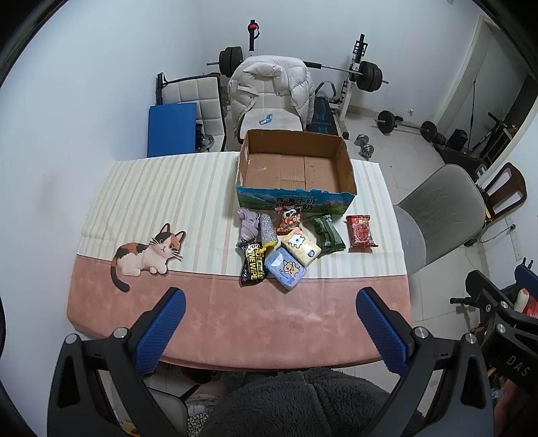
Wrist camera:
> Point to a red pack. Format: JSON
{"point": [360, 232]}
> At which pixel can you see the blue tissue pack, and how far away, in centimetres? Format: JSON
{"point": [285, 268], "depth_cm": 50.5}
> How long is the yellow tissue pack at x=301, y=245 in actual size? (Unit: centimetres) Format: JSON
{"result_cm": 9.1}
